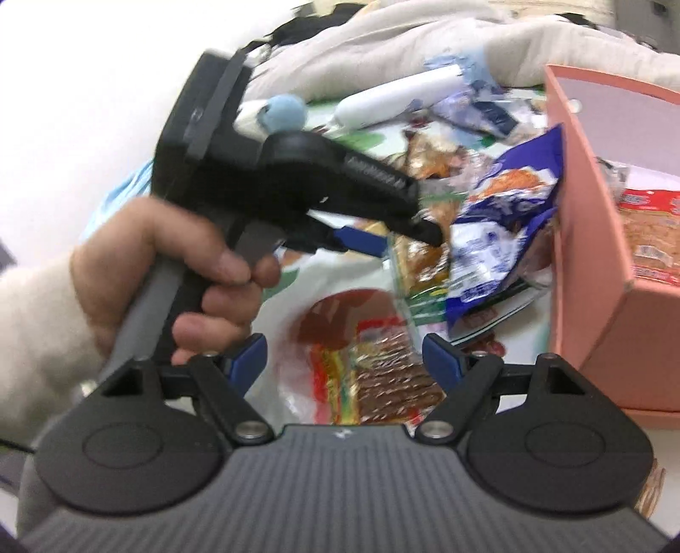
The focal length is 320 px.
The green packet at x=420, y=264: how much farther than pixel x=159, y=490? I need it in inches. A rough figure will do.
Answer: By about 8 inches.
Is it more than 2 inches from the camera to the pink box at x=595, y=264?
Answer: Yes
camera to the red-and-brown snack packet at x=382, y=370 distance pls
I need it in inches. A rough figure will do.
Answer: It's roughly 7 inches from the lens.
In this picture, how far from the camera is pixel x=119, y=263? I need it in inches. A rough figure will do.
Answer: Somewhere near 5 inches.
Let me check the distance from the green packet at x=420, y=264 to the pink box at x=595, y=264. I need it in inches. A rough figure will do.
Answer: approx 6 inches
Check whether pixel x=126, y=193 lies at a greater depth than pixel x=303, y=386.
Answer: Yes
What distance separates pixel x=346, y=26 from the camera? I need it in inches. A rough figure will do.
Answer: The camera is 24 inches from pixel x=346, y=26.
